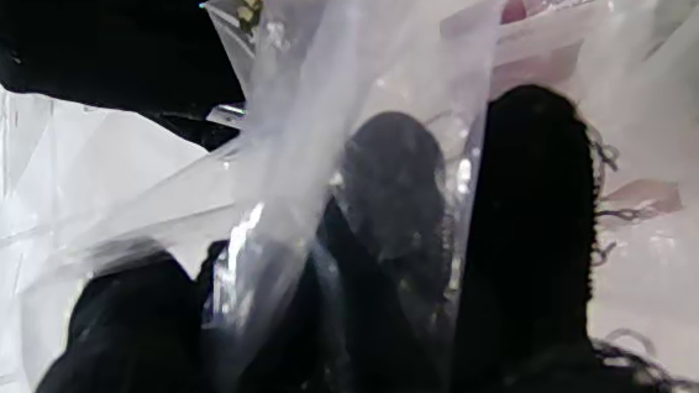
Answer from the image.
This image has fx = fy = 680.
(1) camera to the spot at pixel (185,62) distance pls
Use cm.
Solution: 20.6 cm
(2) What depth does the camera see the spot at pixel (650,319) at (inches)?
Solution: 17.6 in
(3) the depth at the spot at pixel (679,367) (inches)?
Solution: 17.0 in
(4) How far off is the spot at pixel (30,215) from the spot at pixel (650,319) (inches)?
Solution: 19.2 in
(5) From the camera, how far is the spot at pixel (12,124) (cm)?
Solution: 59.6 cm
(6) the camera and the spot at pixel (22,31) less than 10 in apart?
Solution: yes
